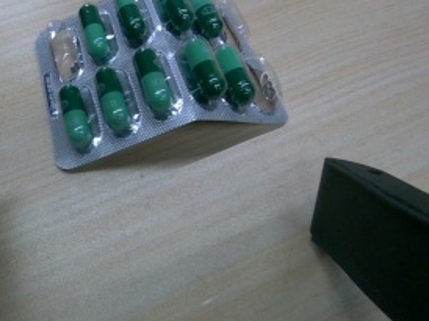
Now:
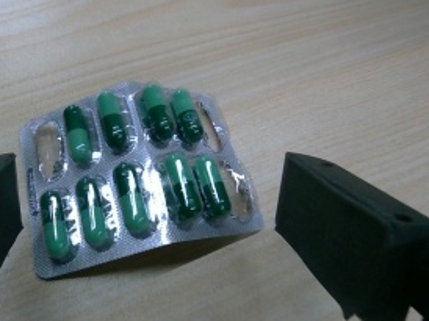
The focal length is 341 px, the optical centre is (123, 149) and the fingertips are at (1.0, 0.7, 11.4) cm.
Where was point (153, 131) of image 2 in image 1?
[171, 22]
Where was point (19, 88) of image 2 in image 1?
[32, 4]
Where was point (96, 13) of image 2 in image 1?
out of view
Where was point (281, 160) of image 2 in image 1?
[302, 62]
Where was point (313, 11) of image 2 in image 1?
out of view
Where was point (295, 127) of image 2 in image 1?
[316, 31]
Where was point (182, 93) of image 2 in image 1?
out of view
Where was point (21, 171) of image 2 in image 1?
[38, 77]
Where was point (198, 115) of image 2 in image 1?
[216, 11]
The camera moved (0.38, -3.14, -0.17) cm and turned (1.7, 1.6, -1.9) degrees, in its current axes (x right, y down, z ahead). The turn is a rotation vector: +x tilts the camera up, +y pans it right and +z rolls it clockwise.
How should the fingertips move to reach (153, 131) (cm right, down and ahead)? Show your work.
In image 1: (171, 22)
Lens distortion: small
With the camera's turn undone = (171, 22) rotated by (-1.7, -1.6, 1.9) degrees = (165, 35)
Parallax in y = 35 - 131 = -96 px
Pixels from centre = 35 - 149 = -114 px
Depth = (focal length · move down - pixels from centre · move ahead) / parallax = (341 · (-3.14) - (-114) · (-0.17)) / (-96) = (-1070.74 - 19.38) / (-96) = -1090.12 / (-96) = 11.4 cm
Right of the camera = (x - centre x) · depth / focal length = (153 - 123) · 11.4 / 341 = 1.0 cm
Down from the camera = (y - centre y) · depth / focal length = (131 - 149) · 11.4 / 341 = -0.6 cm
Offset = (right, down, depth) - fingertips = (1.0, -0.6, 11.4) - (1.0, 0.7, 11.4) = (0.0, -1.3, 0.0) cm
Between the fingers? maybe
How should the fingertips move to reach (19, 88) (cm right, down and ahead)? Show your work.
In image 1: (32, 4)
Lens distortion: small
With the camera's turn undone = (32, 4) rotated by (-1.7, -1.6, 1.9) degrees = (28, 12)
Parallax in y = 12 - 88 = -76 px
Pixels from centre = 12 - 149 = -137 px
Depth = (focal length · move down - pixels from centre · move ahead) / parallax = (341 · (-3.14) - (-137) · (-0.17)) / (-76) = (-1070.74 - 23.29) / (-76) = -1094.03 / (-76) = 14.4 cm
Right of the camera = (x - centre x) · depth / focal length = (19 - 123) · 14.4 / 341 = -4.4 cm
Down from the camera = (y - centre y) · depth / focal length = (88 - 149) · 14.4 / 341 = -2.6 cm
Offset = (right, down, depth) - fingertips = (-4.4, -2.6, 14.4) - (1.0, 0.7, 11.4) = (-5.4, -3.3, 3.0) cm
Between the fingers? no
